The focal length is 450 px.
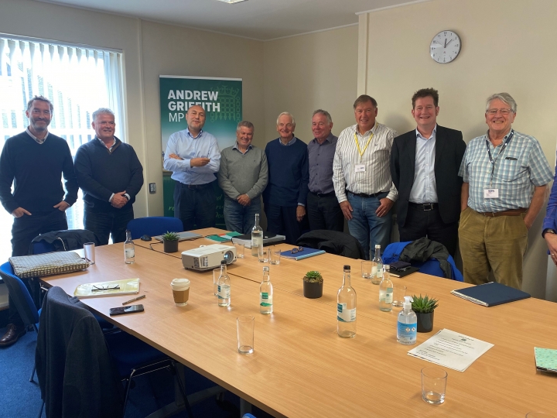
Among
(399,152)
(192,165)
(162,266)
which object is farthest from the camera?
(192,165)

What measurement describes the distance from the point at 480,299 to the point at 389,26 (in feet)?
11.6

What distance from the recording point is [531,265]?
4.09m

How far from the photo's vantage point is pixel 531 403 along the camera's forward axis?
136 cm

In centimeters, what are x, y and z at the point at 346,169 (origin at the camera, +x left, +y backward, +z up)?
(-70, -464, 41)

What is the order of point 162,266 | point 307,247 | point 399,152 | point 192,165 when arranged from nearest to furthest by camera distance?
point 162,266 < point 307,247 < point 399,152 < point 192,165

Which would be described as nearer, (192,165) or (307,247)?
(307,247)

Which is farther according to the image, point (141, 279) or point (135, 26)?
point (135, 26)

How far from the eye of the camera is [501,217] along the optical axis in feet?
11.6

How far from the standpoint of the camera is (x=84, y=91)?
4.95 m

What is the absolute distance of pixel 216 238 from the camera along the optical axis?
145 inches

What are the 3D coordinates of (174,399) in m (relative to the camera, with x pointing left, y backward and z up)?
(0.68, -2.98, -1.25)

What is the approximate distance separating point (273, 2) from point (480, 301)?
3.64m

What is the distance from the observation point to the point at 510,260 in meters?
3.56

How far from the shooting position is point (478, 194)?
11.8 feet

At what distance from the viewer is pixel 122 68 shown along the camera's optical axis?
5.22 metres

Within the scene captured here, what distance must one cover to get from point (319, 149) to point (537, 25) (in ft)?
7.58

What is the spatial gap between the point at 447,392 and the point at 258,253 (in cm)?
187

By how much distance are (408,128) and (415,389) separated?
372 cm

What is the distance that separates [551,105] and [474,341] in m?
2.86

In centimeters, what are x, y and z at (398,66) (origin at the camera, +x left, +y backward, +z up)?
(-127, -479, 151)

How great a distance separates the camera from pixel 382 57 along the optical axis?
492 centimetres

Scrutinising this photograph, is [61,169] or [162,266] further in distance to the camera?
[61,169]
